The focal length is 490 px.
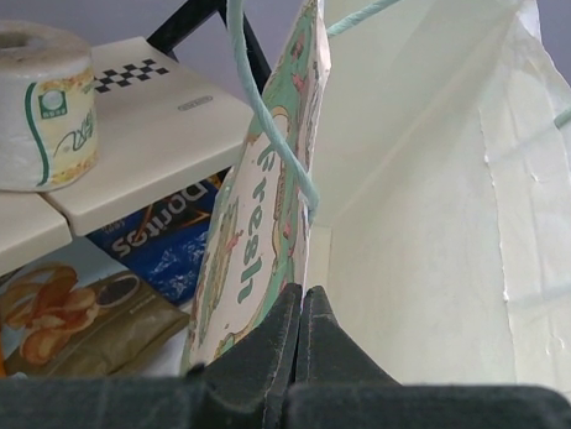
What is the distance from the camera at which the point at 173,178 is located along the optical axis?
1.416 ft

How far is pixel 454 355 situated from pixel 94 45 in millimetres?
597

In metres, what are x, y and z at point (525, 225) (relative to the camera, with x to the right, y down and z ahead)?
(0.106, 0.005, 0.205)

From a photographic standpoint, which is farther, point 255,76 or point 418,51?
point 255,76

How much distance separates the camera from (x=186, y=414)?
3.6 centimetres

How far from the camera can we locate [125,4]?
630 millimetres

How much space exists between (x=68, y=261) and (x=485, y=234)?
459mm

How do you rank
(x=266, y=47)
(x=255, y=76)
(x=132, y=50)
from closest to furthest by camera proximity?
1. (x=255, y=76)
2. (x=132, y=50)
3. (x=266, y=47)

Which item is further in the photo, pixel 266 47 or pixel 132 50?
pixel 266 47

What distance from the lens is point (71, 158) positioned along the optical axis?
0.388m

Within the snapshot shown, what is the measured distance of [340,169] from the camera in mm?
309

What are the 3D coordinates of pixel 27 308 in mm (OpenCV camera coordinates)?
(-261, 96, 508)

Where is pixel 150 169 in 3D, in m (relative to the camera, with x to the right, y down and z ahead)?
(-0.115, -0.038, 0.427)

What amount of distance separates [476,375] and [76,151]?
329 mm

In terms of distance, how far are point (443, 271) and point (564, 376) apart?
0.304 feet

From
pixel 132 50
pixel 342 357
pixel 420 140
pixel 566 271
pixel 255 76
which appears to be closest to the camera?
pixel 342 357

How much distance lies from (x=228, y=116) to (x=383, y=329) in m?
0.309

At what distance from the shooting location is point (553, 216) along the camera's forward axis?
19.2 centimetres

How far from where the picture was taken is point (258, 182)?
0.685 feet

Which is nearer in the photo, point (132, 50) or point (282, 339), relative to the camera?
point (282, 339)

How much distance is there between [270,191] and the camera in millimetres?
190

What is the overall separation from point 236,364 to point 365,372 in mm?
23

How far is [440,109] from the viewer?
264 mm
